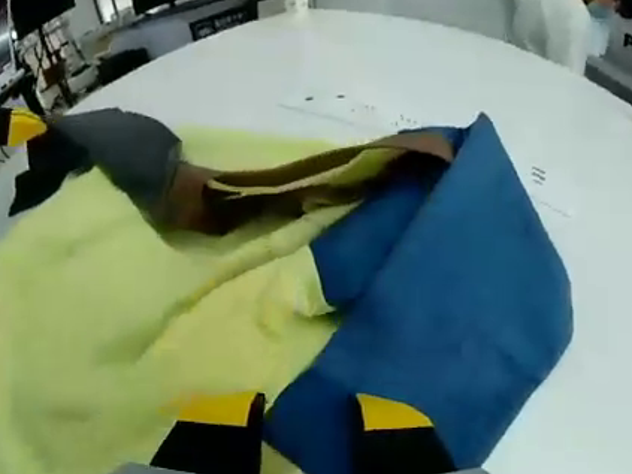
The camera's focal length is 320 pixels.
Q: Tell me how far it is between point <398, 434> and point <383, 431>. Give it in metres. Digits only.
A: 0.004
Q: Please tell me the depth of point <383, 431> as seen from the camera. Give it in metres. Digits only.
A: 0.075
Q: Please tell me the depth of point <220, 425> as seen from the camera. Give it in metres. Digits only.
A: 0.076
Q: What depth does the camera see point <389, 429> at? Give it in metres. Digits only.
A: 0.076
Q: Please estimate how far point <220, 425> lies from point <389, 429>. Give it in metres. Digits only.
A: 0.048
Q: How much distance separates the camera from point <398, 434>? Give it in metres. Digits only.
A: 0.074
